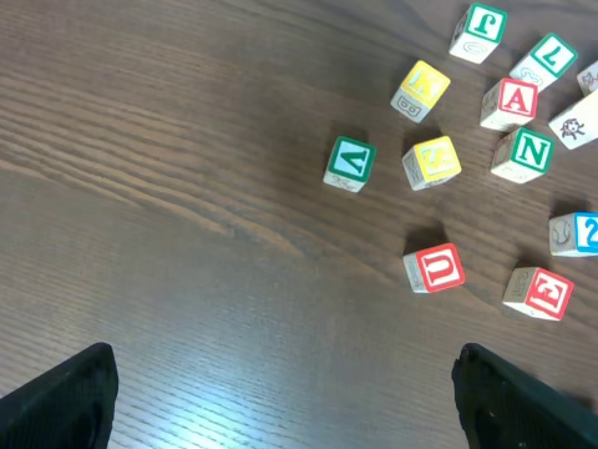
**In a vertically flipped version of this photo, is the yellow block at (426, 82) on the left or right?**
right

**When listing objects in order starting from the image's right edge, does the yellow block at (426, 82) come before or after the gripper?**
before

